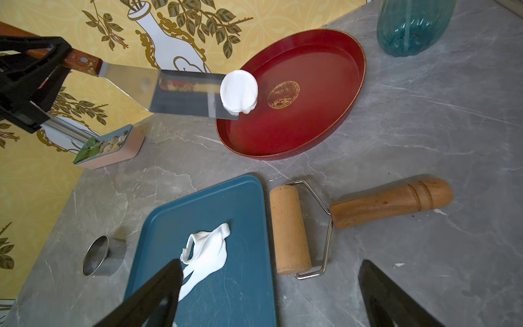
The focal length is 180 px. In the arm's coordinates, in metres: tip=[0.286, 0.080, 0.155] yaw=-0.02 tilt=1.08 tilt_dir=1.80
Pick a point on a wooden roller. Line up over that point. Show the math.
Wooden roller: pixel (427, 194)
Where the gripper would land: (322, 281)
Error right in the picture ≈ 0.118 m
Error up in the picture ≈ 0.067 m
Picture right, in the arm's axes = (cos(yaw), sin(yaw)) = (cos(-0.02), sin(-0.02)) = (1.000, -0.020)
Picture up, in the arm's axes = (-sin(yaw), cos(yaw)) = (0.020, 1.000)
Move = error right × picture right + error up × picture up = 0.118 × (1.000, -0.020) + 0.067 × (0.020, 1.000) = (0.119, 0.065) m
Goal = tip + move = (0.286, 0.080) + (0.119, 0.065) = (0.405, 0.145) m
Length of the move = √(0.119² + 0.065²) = 0.136 m
Lined up before moving (within 0.02 m)? 0.136 ≥ 0.02, so no
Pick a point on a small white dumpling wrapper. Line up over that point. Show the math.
Small white dumpling wrapper: pixel (238, 87)
Where the gripper would land: (322, 281)
Error right in the picture ≈ -0.072 m
Error up in the picture ≈ 0.233 m
Picture right, in the arm's axes = (cos(yaw), sin(yaw)) = (cos(-0.02), sin(-0.02)) = (1.000, -0.020)
Picture up, in the arm's axes = (-sin(yaw), cos(yaw)) = (0.020, 1.000)
Move = error right × picture right + error up × picture up = -0.072 × (1.000, -0.020) + 0.233 × (0.020, 1.000) = (-0.067, 0.234) m
Goal = tip + move = (0.286, 0.080) + (-0.067, 0.234) = (0.219, 0.314) m
Length of the move = √((-0.067)² + 0.234²) = 0.243 m
Lined up before moving (within 0.02 m)? 0.243 ≥ 0.02, so no
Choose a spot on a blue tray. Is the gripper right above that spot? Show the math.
Blue tray: pixel (231, 299)
Where the gripper would land: (322, 281)
Error right in the picture ≈ -0.120 m
Error up in the picture ≈ -0.019 m
Picture right, in the arm's axes = (cos(yaw), sin(yaw)) = (cos(-0.02), sin(-0.02)) = (1.000, -0.020)
Picture up, in the arm's axes = (-sin(yaw), cos(yaw)) = (0.020, 1.000)
Move = error right × picture right + error up × picture up = -0.120 × (1.000, -0.020) + (-0.019) × (0.020, 1.000) = (-0.120, -0.017) m
Goal = tip + move = (0.286, 0.080) + (-0.120, -0.017) = (0.166, 0.063) m
Length of the move = √((-0.120)² + (-0.017)²) = 0.121 m
Lined up (within 0.02 m)? 0.121 ≥ 0.02, so no
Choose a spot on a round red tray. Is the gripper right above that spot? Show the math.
Round red tray: pixel (307, 70)
Where the gripper would land: (322, 281)
Error right in the picture ≈ 0.024 m (measured parallel to the ground, though from here the point appears left of the landing spot)
Error up in the picture ≈ 0.347 m
Picture right, in the arm's axes = (cos(yaw), sin(yaw)) = (cos(-0.02), sin(-0.02)) = (1.000, -0.020)
Picture up, in the arm's axes = (-sin(yaw), cos(yaw)) = (0.020, 1.000)
Move = error right × picture right + error up × picture up = 0.024 × (1.000, -0.020) + 0.347 × (0.020, 1.000) = (0.031, 0.347) m
Goal = tip + move = (0.286, 0.080) + (0.031, 0.347) = (0.317, 0.427) m
Length of the move = √(0.031² + 0.347²) = 0.348 m
Lined up (within 0.02 m)? 0.348 ≥ 0.02, so no
